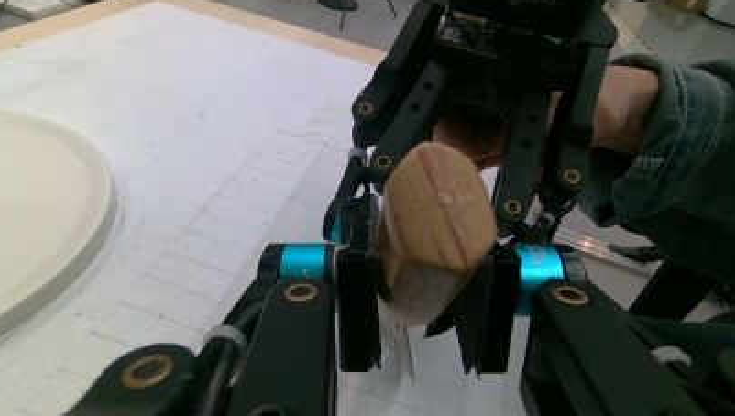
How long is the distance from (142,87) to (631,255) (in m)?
1.408

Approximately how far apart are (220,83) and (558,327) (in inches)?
16.00

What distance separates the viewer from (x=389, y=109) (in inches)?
5.79

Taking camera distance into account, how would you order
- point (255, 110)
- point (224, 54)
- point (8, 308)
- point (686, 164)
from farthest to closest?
point (224, 54)
point (255, 110)
point (686, 164)
point (8, 308)

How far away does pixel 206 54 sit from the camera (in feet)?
1.439

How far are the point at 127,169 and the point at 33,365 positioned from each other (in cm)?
14.6

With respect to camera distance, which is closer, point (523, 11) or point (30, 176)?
point (523, 11)

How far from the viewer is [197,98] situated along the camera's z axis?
1.219 ft

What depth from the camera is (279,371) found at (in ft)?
0.176

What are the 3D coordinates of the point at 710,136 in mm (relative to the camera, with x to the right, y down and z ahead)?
(180, -37, 205)

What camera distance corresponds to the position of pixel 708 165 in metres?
0.222

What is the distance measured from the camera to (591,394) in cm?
5.2

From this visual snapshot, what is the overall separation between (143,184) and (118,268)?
7.4cm

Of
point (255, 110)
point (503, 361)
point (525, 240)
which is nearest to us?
point (503, 361)

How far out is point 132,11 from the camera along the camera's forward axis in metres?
0.480

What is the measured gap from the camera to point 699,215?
237mm

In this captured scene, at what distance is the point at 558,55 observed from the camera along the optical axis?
0.452ft

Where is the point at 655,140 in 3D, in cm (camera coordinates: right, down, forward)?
(15.4, -3.6, 21.0)

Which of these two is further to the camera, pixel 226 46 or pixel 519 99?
pixel 226 46

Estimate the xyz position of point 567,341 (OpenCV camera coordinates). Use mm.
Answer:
(31, 21, 61)

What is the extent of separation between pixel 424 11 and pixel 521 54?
0.037 m

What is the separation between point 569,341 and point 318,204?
0.250 metres
